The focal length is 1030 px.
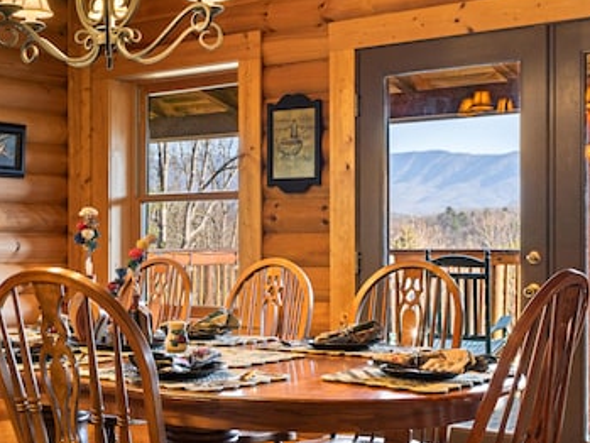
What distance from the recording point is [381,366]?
8.58 ft

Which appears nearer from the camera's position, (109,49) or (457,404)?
(457,404)

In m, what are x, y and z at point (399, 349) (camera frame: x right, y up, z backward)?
(0.32, -0.39, -3.16)

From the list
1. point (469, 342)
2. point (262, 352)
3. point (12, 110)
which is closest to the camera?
point (262, 352)

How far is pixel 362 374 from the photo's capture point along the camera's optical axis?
250 centimetres

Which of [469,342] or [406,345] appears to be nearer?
[406,345]

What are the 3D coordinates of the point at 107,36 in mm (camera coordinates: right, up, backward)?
(-584, 577, -3192)

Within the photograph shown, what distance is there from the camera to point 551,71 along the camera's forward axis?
428 cm

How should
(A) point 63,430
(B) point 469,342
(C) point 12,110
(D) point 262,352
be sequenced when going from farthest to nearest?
(C) point 12,110, (B) point 469,342, (D) point 262,352, (A) point 63,430

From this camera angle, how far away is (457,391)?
2.31 m

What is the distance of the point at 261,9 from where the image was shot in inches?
203

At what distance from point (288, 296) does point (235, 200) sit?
5.07ft

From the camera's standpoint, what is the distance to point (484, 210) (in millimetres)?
4454

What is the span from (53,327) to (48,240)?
3762 mm

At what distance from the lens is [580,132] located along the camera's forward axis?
4.20 metres

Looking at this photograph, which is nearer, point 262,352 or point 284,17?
point 262,352

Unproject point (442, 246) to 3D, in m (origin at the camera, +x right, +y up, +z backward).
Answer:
(0.64, -0.11, -4.54)

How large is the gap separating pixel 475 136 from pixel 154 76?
6.34ft

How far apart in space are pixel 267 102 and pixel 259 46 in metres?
0.28

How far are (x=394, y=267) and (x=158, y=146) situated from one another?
2.49 metres

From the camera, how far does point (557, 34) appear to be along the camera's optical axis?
4.27m

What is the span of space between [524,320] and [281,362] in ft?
3.04

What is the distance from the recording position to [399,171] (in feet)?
15.4
